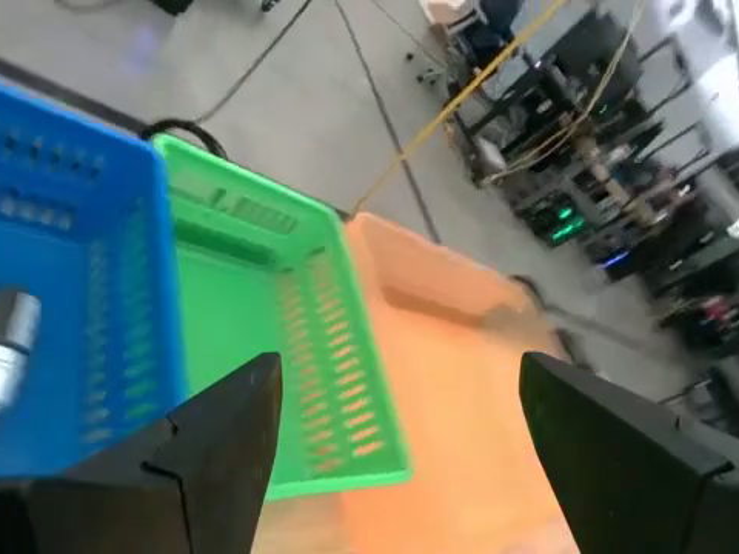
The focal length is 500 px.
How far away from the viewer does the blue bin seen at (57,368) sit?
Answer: Around 0.6 ft.
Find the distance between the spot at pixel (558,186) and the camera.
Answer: Around 14.1 ft.
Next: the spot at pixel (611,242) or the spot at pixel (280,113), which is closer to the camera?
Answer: The spot at pixel (280,113).
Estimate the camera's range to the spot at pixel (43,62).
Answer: Around 4.5 ft.
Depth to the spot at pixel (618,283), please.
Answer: Around 18.6 ft.
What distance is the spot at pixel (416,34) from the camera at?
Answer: Around 16.4 ft.
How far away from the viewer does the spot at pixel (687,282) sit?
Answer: Around 17.4 ft.
